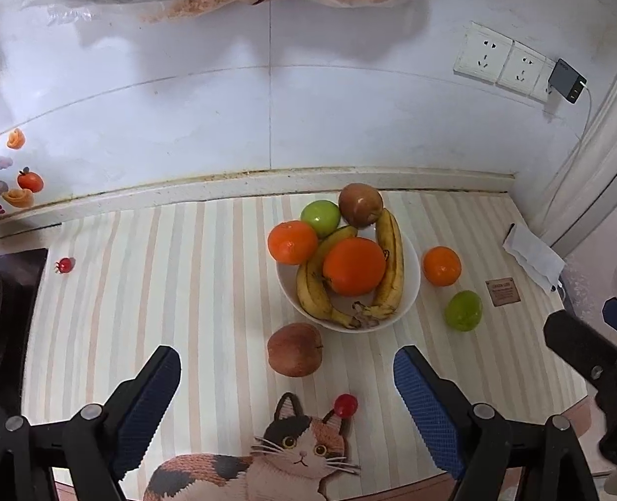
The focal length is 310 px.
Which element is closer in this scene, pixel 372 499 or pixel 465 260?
pixel 372 499

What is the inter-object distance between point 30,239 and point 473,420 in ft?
2.279

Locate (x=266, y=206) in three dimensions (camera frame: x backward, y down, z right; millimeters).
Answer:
(-498, -74, -69)

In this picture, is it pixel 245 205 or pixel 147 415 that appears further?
pixel 245 205

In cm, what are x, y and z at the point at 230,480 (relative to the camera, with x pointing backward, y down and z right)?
(-27.3, 26.9, -8.6)

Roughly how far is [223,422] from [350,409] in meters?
0.153

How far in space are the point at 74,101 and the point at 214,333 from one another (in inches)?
15.09

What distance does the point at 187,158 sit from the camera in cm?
43.3

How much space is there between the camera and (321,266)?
400mm

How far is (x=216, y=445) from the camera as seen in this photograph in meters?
0.297

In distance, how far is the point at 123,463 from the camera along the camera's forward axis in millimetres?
55

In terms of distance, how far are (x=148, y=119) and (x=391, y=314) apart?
0.426 metres

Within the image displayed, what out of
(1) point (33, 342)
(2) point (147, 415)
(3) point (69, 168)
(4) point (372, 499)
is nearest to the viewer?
(2) point (147, 415)

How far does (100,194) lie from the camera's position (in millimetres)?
442

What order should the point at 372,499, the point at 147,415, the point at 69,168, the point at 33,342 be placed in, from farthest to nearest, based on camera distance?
1. the point at 69,168
2. the point at 33,342
3. the point at 372,499
4. the point at 147,415

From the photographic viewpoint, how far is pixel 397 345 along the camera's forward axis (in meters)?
0.388

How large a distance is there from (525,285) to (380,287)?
32.4cm

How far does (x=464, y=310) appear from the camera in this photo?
0.379 m

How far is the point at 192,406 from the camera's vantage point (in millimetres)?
320

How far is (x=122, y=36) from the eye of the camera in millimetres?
241

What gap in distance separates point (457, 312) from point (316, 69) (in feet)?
1.233

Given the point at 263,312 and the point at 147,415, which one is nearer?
the point at 147,415

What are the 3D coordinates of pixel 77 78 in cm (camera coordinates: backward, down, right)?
(-26.2, -23.0, -29.2)
